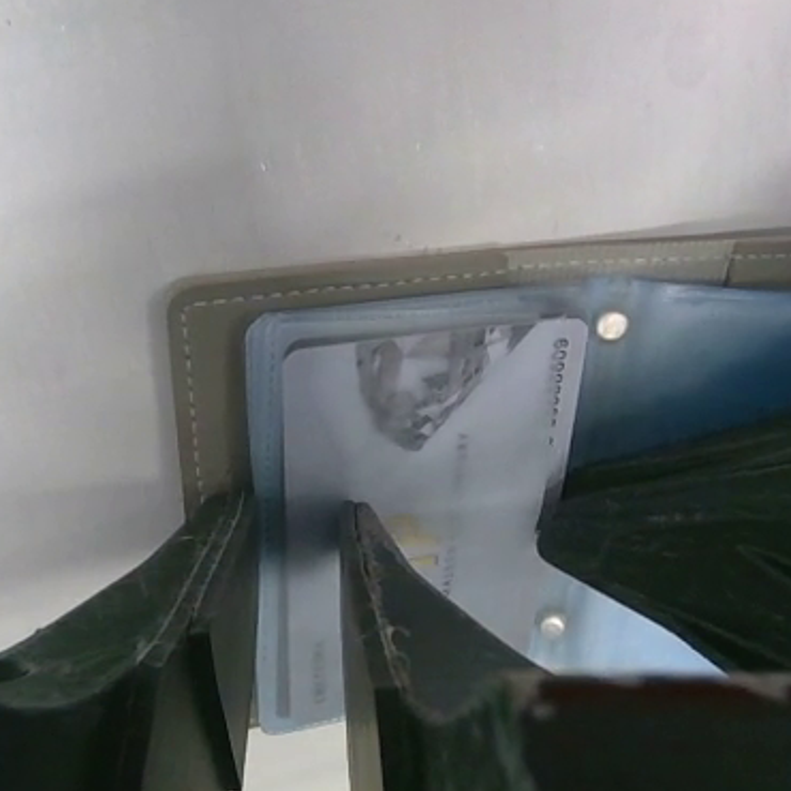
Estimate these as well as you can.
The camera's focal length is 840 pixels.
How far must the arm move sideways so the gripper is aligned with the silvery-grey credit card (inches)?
Right: 1.0 inches.

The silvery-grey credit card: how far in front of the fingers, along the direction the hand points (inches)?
Roughly 0.3 inches.

